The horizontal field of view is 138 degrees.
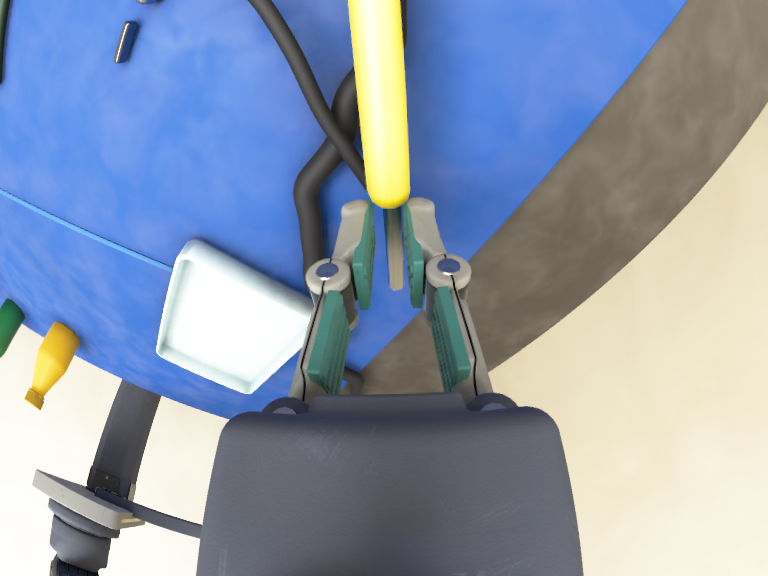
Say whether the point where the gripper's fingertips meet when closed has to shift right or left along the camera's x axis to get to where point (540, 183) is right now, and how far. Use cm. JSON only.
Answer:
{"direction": "right", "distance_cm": 9.6}

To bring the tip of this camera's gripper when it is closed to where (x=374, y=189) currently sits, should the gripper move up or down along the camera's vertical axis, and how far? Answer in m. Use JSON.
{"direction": "up", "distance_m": 0.020}

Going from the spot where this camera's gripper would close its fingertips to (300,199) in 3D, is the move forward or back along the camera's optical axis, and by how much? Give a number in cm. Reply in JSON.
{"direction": "forward", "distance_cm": 3.0}

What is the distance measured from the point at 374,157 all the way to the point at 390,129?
1.3 cm

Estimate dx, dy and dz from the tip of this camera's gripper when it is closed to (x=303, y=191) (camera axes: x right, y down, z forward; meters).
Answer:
(-0.045, -0.031, 0.027)

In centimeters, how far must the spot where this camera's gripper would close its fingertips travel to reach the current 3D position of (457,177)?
6.9

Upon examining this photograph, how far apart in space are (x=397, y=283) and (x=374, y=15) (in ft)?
0.407

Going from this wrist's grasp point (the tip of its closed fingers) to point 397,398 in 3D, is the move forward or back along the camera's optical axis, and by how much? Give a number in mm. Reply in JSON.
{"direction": "back", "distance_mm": 72}

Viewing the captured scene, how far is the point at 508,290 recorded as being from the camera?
0.246m

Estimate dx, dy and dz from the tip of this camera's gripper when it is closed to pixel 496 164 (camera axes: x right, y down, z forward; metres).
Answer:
(0.062, -0.050, 0.029)

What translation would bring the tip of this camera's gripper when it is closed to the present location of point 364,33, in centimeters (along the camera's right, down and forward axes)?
(-0.9, -6.6, -5.1)

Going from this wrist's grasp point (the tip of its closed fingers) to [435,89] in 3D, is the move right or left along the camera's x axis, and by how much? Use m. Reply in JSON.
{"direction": "right", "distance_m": 0.023}

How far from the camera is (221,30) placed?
0.106 m

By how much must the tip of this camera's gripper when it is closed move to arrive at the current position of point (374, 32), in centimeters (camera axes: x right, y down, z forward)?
(-0.5, -6.6, -5.2)

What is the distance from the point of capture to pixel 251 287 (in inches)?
8.19

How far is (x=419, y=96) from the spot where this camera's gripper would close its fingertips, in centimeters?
7.7

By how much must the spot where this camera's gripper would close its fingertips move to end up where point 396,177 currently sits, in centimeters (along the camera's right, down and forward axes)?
(0.3, -2.3, -1.3)

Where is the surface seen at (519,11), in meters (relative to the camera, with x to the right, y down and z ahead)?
(0.064, -0.131, 0.101)

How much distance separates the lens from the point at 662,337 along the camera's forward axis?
24.62 inches
